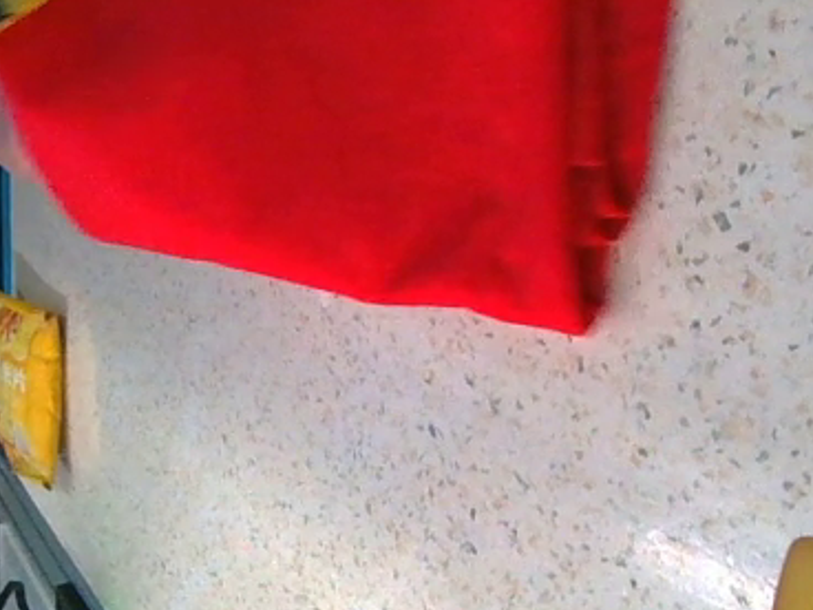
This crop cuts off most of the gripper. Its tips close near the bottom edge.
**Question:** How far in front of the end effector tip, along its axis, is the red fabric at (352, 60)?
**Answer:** Roughly 0.200 m.

